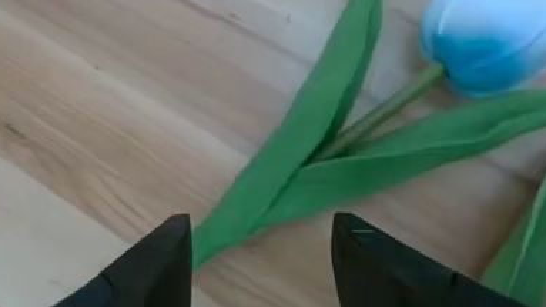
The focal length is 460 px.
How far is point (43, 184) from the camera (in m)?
0.16
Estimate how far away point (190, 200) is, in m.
0.14
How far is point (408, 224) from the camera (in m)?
0.13
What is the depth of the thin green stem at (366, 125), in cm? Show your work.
Real span ≈ 4.0 cm
Endpoints: (320, 161), (443, 66)
Span in pixels = √((443 - 320)² + (161 - 66)²) = 155 px
Depth = focal length · real span / span in pixels = 460 · 4.0 / 155 = 11.9 cm
